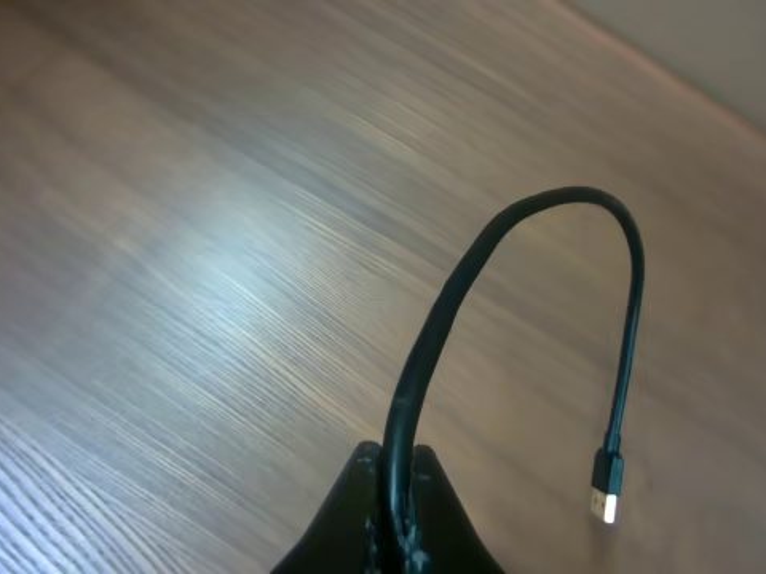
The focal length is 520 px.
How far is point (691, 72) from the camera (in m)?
0.414
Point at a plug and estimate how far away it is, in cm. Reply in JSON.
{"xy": [608, 467], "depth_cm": 34.6}
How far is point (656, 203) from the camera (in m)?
0.397
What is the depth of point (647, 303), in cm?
37.8
